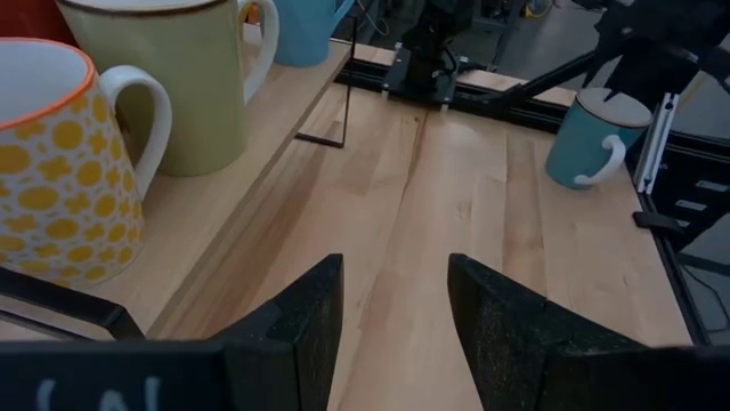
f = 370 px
What depth would a depth sensor at the camera report for the pale yellow-green mug seen at (x=171, y=79)? Report lengths in inches. Tell me briefly.
The depth is 8.1 in.
gripper to the dotted mug seen at (x=57, y=160): go left or go right? Tell me briefly.
Hmm, left.
Shift needed to aim at the pale yellow-green mug seen at (x=171, y=79), excluding any forward motion? Report lengths in inches. Tell me briefly.
It needs 4.8 in to the left and 2.1 in up.
Tell me whether the jaws would still fall short of the dotted mug seen at (x=57, y=160) once pushed 3 in along their axis. Answer yes or no.
no
